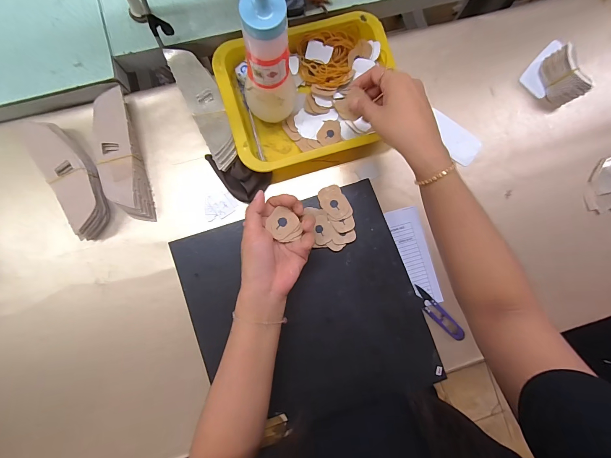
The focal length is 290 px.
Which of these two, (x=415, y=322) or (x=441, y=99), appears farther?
(x=441, y=99)

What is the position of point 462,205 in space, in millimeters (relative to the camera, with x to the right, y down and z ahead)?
(166, -25, 310)

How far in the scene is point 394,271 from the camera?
416mm

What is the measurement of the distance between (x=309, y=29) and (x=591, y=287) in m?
0.58

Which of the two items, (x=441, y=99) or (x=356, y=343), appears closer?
(x=356, y=343)

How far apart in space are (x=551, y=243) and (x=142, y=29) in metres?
0.70

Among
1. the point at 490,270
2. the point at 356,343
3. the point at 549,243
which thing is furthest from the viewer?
the point at 549,243

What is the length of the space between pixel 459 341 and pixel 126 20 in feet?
2.20

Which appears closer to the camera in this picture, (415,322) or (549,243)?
(415,322)

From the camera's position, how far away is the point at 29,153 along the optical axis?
1.304ft

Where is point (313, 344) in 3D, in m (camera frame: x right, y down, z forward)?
(0.011, 0.158, 0.401)

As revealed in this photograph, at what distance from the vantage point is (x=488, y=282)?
310 millimetres

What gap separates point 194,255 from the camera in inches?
15.81

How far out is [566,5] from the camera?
504 mm

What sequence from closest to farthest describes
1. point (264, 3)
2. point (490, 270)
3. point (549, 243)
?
point (264, 3) < point (490, 270) < point (549, 243)

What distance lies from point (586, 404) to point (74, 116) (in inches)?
25.50

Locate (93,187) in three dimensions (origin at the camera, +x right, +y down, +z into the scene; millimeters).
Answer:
(-289, -56, 399)

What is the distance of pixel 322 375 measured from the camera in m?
0.39

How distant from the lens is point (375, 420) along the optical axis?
354mm

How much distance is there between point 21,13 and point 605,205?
3.034 ft

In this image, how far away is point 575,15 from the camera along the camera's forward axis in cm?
50.0

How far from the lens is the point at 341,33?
0.45 meters

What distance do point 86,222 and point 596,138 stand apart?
0.78 m
